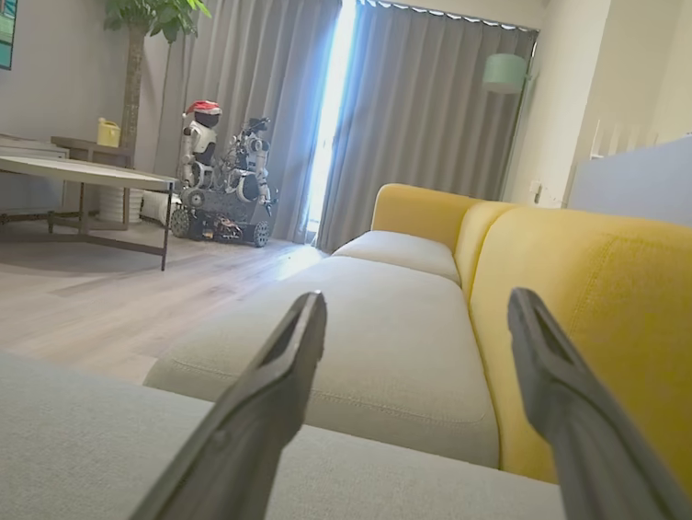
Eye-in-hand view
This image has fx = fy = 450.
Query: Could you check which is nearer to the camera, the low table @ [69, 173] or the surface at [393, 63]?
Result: The low table @ [69, 173], it seems.
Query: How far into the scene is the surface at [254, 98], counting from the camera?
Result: About 399.2 cm from the camera.
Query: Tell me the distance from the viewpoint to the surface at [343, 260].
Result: 160.5 cm, roughly.
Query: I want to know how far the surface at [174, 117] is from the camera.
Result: I'd say 411.7 cm.
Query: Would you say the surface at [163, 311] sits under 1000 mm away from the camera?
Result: no
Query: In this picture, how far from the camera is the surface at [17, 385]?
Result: About 52.5 cm.
